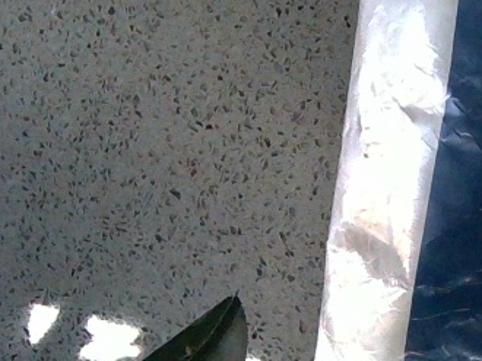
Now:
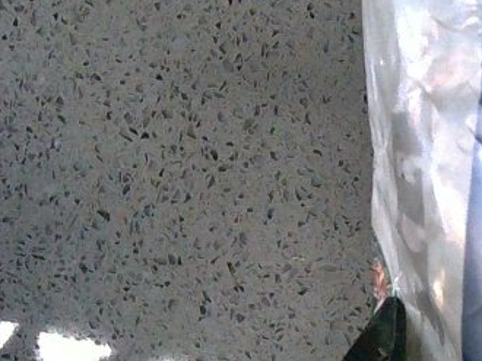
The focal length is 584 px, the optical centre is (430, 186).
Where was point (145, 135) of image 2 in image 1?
[209, 126]
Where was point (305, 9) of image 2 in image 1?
[343, 20]
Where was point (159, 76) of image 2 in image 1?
[220, 77]
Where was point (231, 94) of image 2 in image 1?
[281, 91]
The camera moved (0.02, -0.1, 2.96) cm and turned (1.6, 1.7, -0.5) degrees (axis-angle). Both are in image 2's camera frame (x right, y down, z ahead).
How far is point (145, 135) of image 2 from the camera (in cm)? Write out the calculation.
Same point in image 1: (209, 126)
Lens distortion: small
Without the rotation = (209, 126) rotated by (-1.6, -1.7, 0.5) degrees = (190, 140)
Shift in x = 190 - 145 = 45 px
Pixels from centre = 190 - 430 = -240 px
Depth = (focal length × move right - pixels from centre × move ahead) / shift = (584 × 0.02 - (-240) × 2.96) / 45 = (11.68 - (-710.4)) / 45 = 722.08 / 45 = 16.0 cm
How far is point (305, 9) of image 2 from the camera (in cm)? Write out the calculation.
Same point in image 1: (343, 20)
Lens distortion: small
Without the rotation = (343, 20) rotated by (-1.6, -1.7, 0.5) degrees = (327, 36)
Shift in y = 36 - 9 = 27 px
Pixels from centre = 36 - 186 = -150 px
Depth = (focal length × move down - pixels from centre × move ahead) / shift = (584 × (-0.1) - (-150) × 2.96) / 27 = (-58.4 - (-444)) / 27 = 385.6 / 27 = 14.3 cm
